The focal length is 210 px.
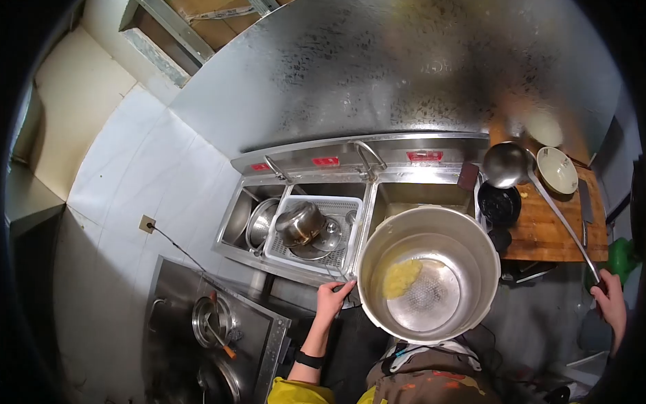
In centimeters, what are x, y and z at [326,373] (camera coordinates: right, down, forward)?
(2.2, 129.9, 120.7)

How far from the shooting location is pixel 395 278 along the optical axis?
614 millimetres

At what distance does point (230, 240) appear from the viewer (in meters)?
1.442

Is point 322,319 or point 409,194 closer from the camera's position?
point 322,319

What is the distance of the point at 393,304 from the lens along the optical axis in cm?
58.4

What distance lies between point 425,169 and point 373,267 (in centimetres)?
47.1

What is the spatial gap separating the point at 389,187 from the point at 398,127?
26.7 cm

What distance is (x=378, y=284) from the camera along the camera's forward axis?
0.608m

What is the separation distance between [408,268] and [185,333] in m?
1.269

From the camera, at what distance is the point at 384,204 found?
0.992 metres

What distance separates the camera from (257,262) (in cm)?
96.3

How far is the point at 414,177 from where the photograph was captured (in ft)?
2.571

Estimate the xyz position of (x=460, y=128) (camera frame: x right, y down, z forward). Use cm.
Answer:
(49.0, -27.0, 60.5)

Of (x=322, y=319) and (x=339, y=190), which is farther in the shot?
(x=339, y=190)

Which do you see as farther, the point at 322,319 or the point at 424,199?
the point at 424,199

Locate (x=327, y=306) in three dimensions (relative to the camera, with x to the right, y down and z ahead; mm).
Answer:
(9, 227, 420)

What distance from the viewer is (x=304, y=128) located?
98.5 centimetres

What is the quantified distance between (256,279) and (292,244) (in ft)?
3.019

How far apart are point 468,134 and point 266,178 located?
1.093 meters

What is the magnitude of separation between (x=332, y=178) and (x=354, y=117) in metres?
0.306

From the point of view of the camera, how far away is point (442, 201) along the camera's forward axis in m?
0.827
